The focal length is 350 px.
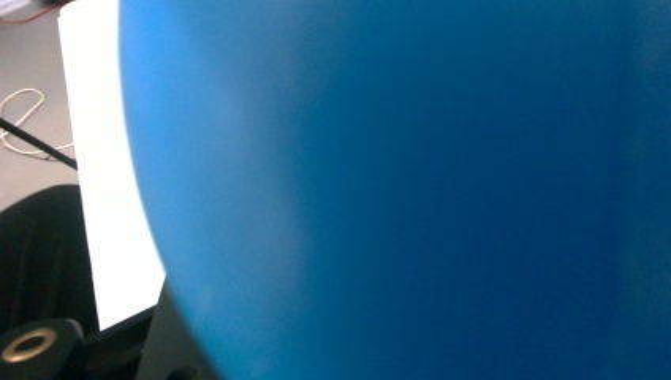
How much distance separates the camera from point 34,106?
4.625 ft

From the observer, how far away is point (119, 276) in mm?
241

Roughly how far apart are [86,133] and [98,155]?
1.45 inches

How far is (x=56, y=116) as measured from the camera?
4.475 feet

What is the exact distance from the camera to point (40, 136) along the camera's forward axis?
1.30 metres

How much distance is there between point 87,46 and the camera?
1.343 ft

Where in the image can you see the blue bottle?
(396,190)

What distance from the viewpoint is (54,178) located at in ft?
3.85

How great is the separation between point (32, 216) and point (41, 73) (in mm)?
1656

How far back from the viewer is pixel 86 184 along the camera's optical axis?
0.29 m

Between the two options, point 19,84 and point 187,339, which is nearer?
point 187,339

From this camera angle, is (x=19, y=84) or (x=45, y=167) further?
(x=19, y=84)

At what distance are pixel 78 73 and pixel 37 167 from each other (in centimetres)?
113.5

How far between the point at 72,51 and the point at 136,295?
34.3cm

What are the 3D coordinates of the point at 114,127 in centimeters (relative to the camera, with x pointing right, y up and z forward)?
(-21.1, 5.9, 32.7)

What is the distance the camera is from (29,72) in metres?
1.56

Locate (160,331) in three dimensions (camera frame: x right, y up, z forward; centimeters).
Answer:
(-3.1, -2.6, 6.2)
